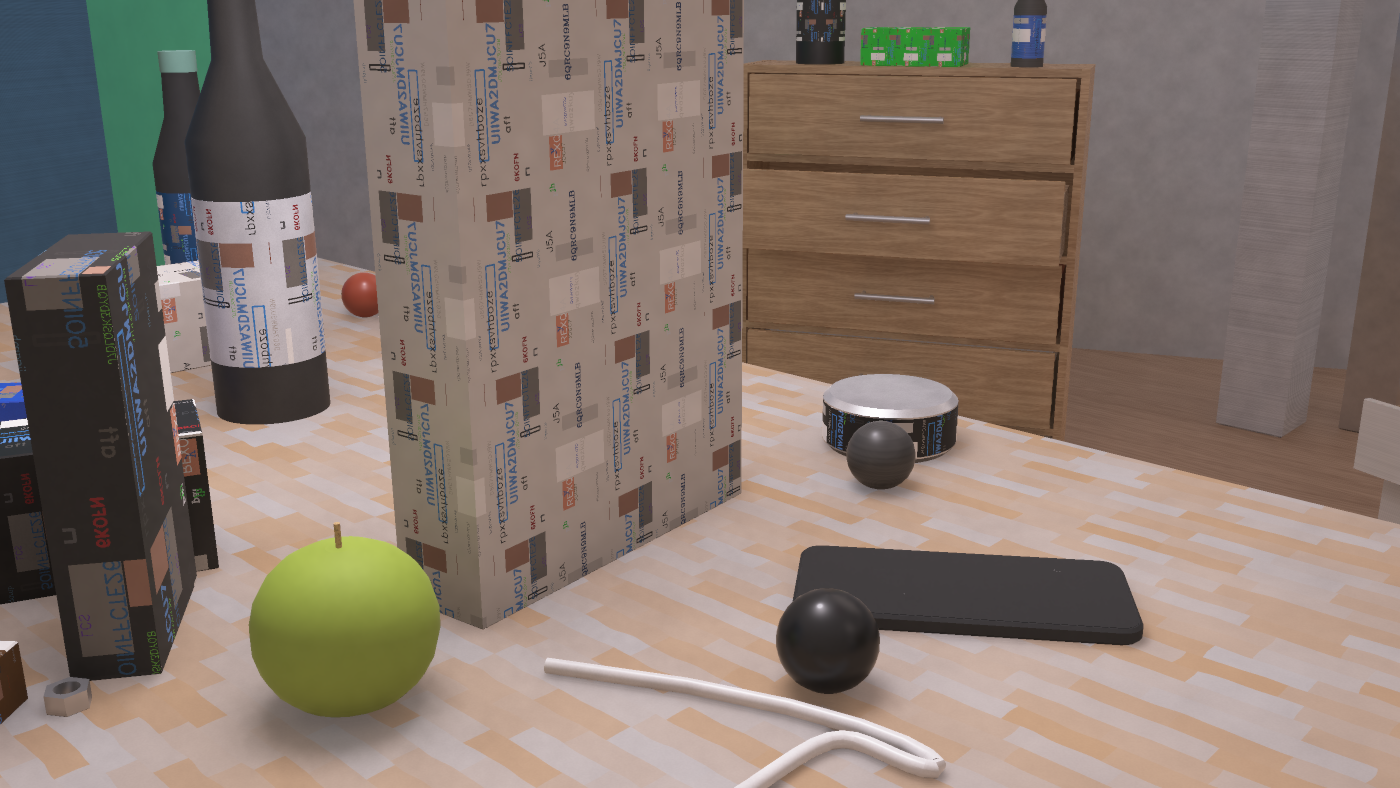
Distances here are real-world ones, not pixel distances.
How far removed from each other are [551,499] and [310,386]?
340mm

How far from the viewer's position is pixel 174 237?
1.120m

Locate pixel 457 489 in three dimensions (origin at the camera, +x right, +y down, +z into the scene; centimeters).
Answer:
(-10.8, 4.3, 58.1)

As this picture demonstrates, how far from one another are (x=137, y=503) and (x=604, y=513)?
218mm

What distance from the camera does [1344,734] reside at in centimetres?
50.9

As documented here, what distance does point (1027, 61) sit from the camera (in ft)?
7.267

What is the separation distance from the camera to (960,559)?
64.6 centimetres

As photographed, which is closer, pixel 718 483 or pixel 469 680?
pixel 469 680

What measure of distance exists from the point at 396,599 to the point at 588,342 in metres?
0.168

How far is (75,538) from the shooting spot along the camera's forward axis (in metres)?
0.533

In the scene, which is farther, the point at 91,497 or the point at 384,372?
the point at 384,372

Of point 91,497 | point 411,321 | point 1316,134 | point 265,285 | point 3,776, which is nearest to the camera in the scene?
point 3,776

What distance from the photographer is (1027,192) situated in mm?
2147

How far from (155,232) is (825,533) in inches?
72.21

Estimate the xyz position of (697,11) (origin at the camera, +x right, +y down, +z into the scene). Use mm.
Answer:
(-1, -188, 643)

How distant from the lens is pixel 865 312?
94.09 inches

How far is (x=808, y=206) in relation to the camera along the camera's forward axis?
227.4 cm
